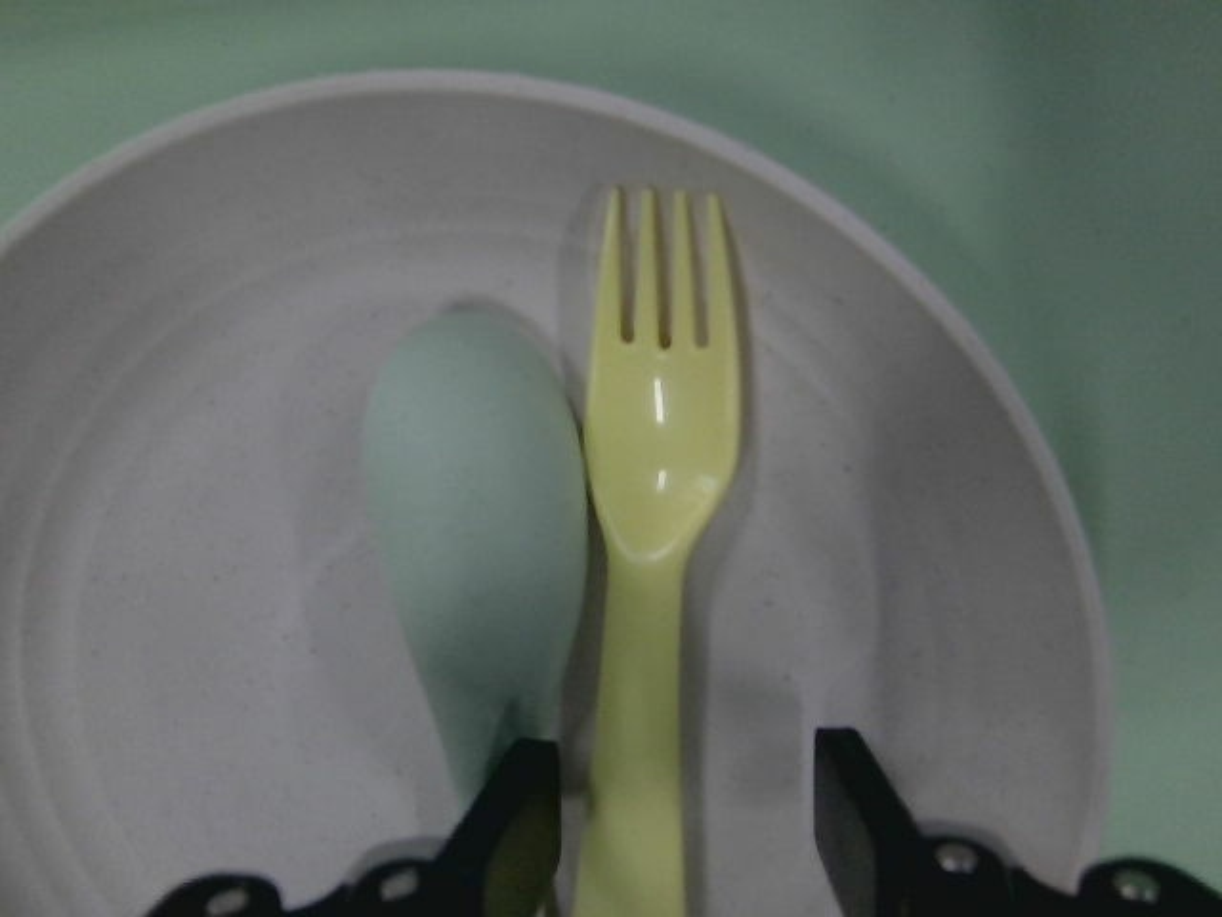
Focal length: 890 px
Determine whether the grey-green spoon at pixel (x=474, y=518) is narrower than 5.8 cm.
Yes
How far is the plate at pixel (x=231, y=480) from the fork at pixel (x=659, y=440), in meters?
roughly 0.076 m
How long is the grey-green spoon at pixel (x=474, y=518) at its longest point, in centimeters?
7.5 cm, roughly.
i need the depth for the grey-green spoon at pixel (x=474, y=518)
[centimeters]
I'd say 14.4 cm.
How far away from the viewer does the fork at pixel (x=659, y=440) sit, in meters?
About 0.148 m from the camera.
